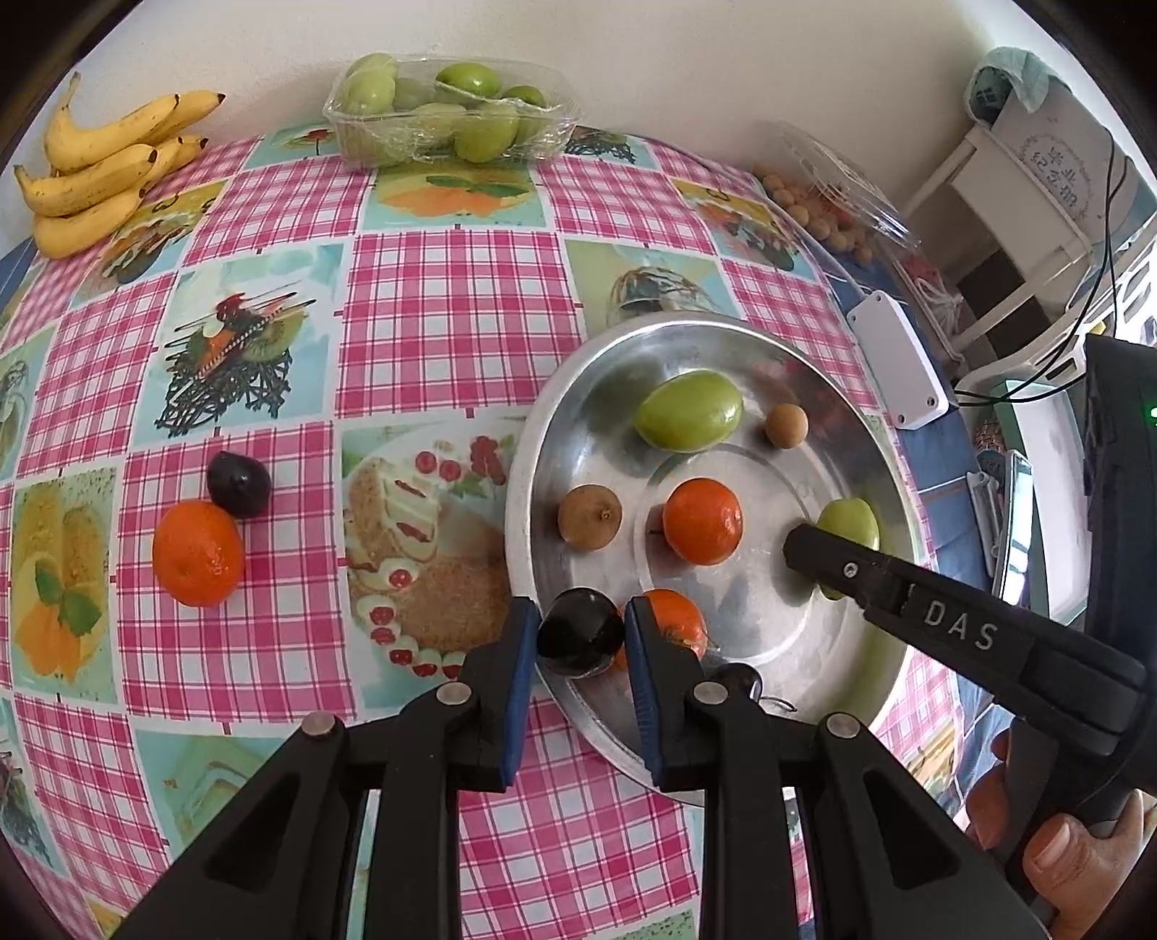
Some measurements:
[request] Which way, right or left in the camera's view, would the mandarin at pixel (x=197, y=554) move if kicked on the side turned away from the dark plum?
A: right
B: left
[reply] A
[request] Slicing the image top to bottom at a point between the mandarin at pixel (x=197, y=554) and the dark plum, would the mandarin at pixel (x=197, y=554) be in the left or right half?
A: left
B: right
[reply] A
